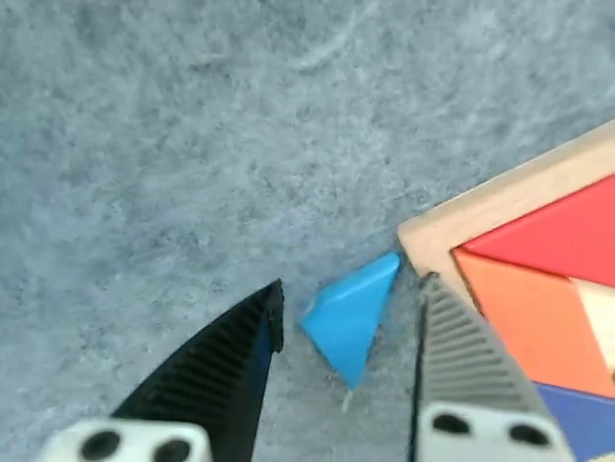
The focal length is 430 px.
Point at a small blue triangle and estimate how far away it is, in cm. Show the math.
Pixel: (342, 321)
Edges: (315, 301), (378, 322)
Span in pixels = sqrt((378 - 315)^2 + (322 - 301)^2) = 66 px
Real span: about 1.9 cm
Depth = focal length * real span / span in pixels = 430 * 1.9 / 66 = 12.4 cm
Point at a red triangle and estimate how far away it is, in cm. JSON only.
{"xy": [567, 238], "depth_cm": 11.0}
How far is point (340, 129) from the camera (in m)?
0.11
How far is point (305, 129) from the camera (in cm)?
10.6
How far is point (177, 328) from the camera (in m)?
0.13
